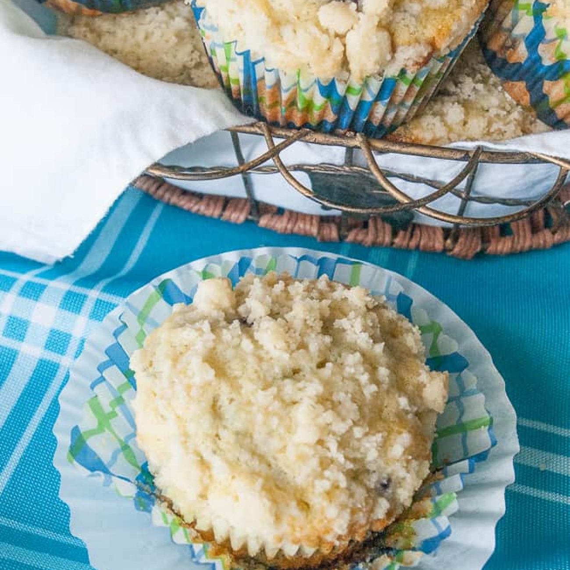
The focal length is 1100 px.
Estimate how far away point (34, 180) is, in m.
0.311
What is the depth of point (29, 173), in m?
0.310
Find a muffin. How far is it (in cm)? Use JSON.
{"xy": [469, 108], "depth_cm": 30.2}
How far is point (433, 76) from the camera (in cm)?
29.0
